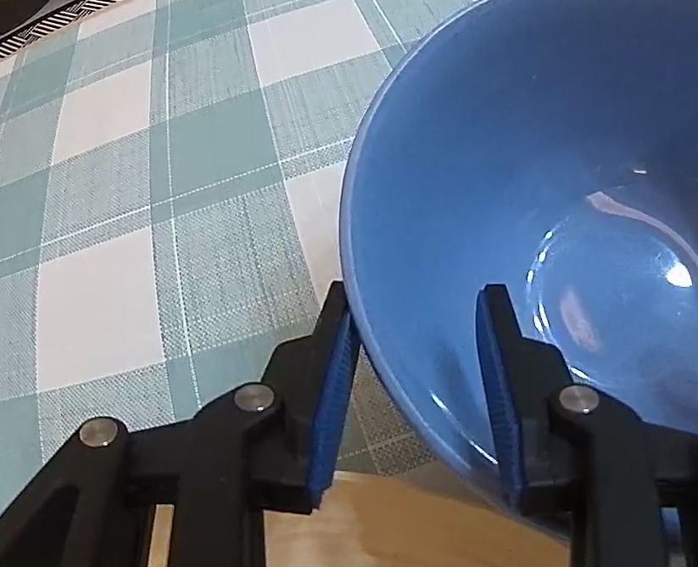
1. How far into the scene is the spot at pixel (677, 23), counting from the camera, in m?
0.138 m.
2. Range to the big blue bowl near (638, 210), in m?
0.180 m.
3. Depth estimate for the checked tablecloth near (95, 157), please. Give it in m.
0.293 m.
4. If you stretched a string from the spot at pixel (663, 155) straight to the checked tablecloth near (95, 157), how long would it be, in m?
0.307 m.
5. At what distance from the camera does the spot at pixel (656, 113) appear, in m?
0.163 m.
6. Guess how far the spot at pixel (663, 155) is from the lens. Give it in m.
0.170 m.
7. At what distance from the camera does the spot at pixel (117, 374) appear, in m?
0.223 m.
